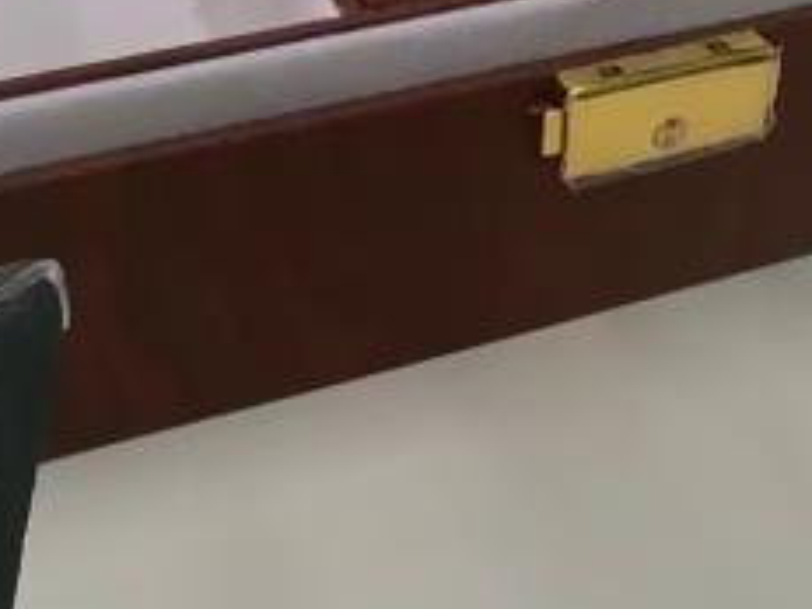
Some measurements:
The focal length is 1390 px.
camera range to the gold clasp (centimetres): 19.7
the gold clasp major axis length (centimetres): 3.7
